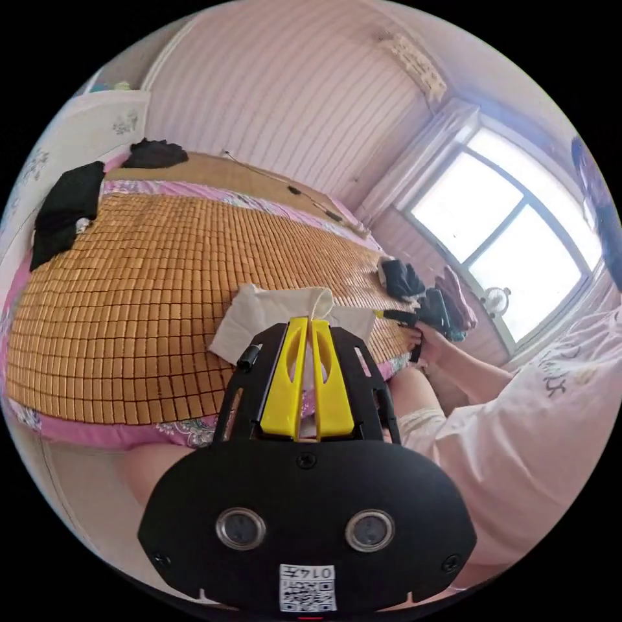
Is the point at <381, 213> more distant from the camera than 1.2 metres? (Y/N)
Y.

Depth-wise, the point at <207, 245> or the point at <166, 296>: which comes first?
The point at <166, 296>.

please estimate depth for the point at <271, 366>
A rough figure will do.
0.08 metres.

Please tell me the depth of the point at <264, 362> as seen from the camera. A rough figure will do.
0.08 metres.

What's the 3D distance the point at <391, 362> to the point at <271, 366>? A rough figure will do.
0.63 metres.

depth of the point at <391, 362>
A rough figure will do.
0.62 metres.

